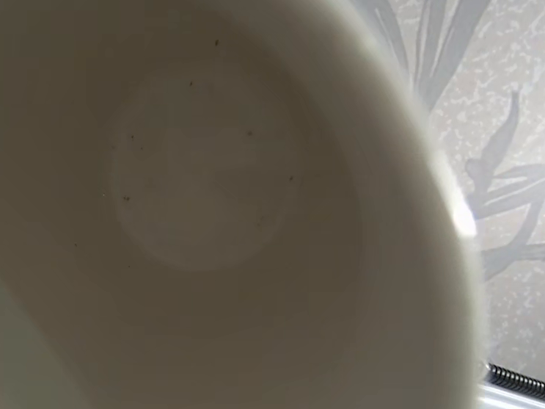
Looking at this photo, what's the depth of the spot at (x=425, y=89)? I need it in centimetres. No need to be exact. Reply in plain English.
Looking through the camera, the spot at (x=425, y=89) is about 72 cm away.

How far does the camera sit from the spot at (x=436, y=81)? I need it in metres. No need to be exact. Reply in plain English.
From where the picture was taken, the spot at (x=436, y=81) is about 0.72 m away.

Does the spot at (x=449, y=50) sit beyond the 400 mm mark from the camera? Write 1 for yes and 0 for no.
1

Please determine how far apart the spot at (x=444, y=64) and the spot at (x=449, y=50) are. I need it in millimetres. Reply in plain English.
The 3D distance between the spot at (x=444, y=64) and the spot at (x=449, y=50) comes to 16 mm.

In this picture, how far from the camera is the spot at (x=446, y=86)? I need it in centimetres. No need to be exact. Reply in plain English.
Relative to the camera, the spot at (x=446, y=86) sits at a depth of 72 cm.

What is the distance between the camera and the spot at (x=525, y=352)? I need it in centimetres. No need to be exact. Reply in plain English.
In camera coordinates, the spot at (x=525, y=352) has a depth of 73 cm.

